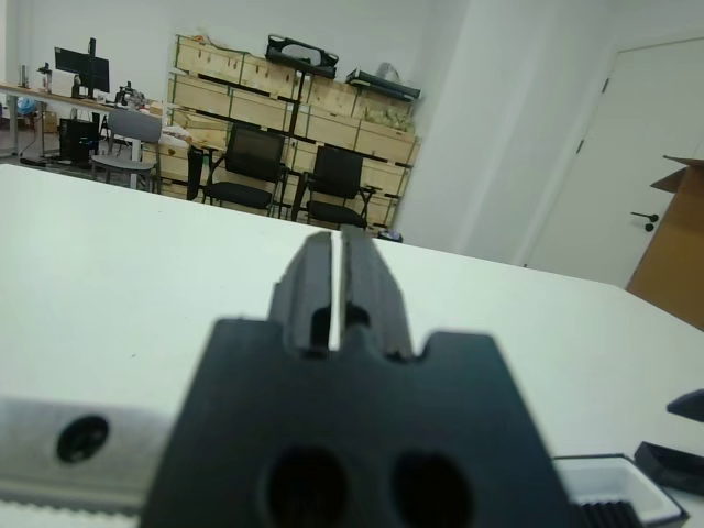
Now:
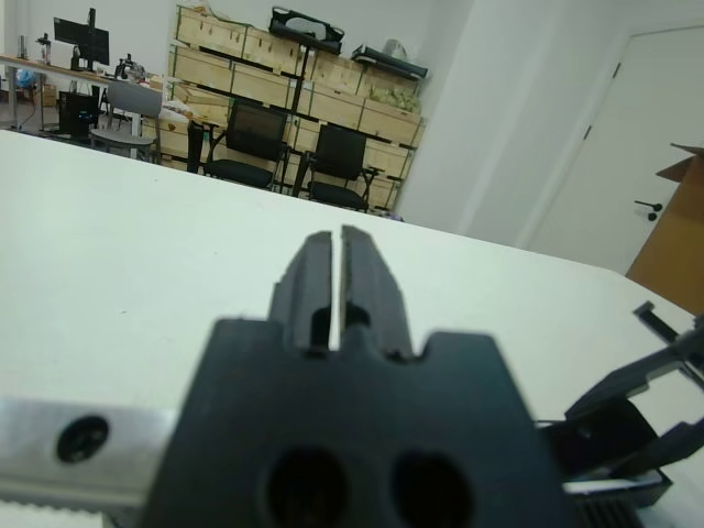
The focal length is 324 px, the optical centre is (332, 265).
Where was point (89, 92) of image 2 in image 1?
[90, 119]
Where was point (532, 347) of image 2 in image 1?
[542, 373]
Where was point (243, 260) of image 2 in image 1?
[248, 292]
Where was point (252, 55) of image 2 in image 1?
[249, 81]
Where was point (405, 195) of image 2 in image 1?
[403, 212]
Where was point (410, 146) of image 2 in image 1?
[406, 165]
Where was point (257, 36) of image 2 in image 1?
[254, 63]
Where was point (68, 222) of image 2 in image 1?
[73, 260]
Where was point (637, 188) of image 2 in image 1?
[632, 200]
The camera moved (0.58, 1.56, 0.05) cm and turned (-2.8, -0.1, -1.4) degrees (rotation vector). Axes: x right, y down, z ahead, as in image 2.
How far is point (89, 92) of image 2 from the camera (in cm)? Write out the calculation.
Same point in image 1: (90, 119)
Lens distortion: small
Without the rotation = (90, 119) rotated by (2.8, 0.1, 1.4) degrees = (89, 94)
Parallax in y = 94 - 92 = 2 px, too small to triangulate
Depth ≈ 290.6 cm
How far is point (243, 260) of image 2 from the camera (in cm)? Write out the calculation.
Same point in image 1: (248, 292)
Lens distortion: small
Without the rotation = (248, 292) rotated by (2.8, 0.1, 1.4) degrees = (248, 274)
Parallax in y = 274 - 260 = 14 px
Pixels from centre = 274 - 265 = 9 px
Depth = (focal length · move down - pixels from centre · move ahead) / parallax = (324 · 1.56 - 9 · 0.05) / 14 = (505.44 - 0.45) / 14 = 504.99 / 14 = 36.1 cm
